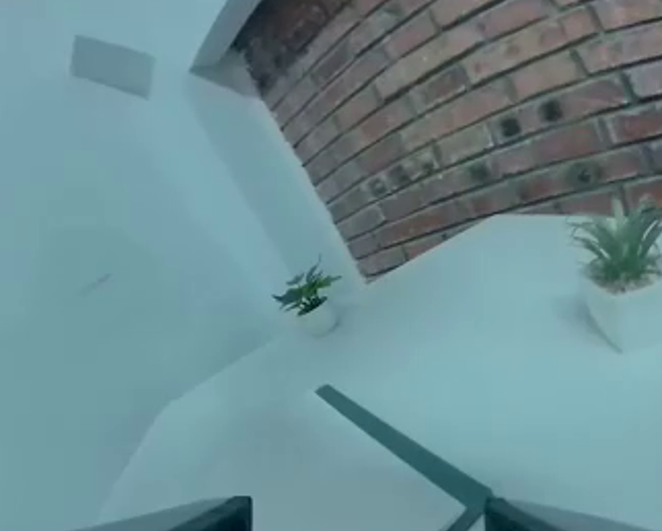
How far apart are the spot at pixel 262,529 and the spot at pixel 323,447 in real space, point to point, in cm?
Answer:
7.6 centimetres
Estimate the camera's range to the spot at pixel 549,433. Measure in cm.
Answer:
Approximately 12.5 centimetres.
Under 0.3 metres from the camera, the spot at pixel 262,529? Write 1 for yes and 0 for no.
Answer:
1
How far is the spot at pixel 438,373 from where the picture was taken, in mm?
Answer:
226 millimetres.
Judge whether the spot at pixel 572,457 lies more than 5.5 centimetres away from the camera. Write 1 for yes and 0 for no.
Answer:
1
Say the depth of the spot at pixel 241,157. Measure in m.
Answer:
It's 0.795 metres away.
